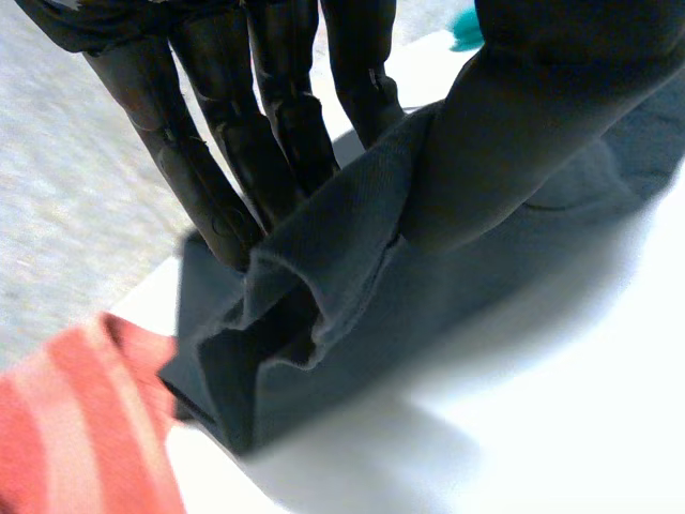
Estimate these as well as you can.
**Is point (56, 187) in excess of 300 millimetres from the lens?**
yes

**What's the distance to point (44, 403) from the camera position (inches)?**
roughly 12.3 inches

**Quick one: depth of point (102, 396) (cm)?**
roughly 31.8 centimetres

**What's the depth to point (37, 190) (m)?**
roughly 0.525 metres

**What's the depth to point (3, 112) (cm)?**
roughly 49.6 centimetres

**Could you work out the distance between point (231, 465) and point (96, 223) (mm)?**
roughly 449 millimetres

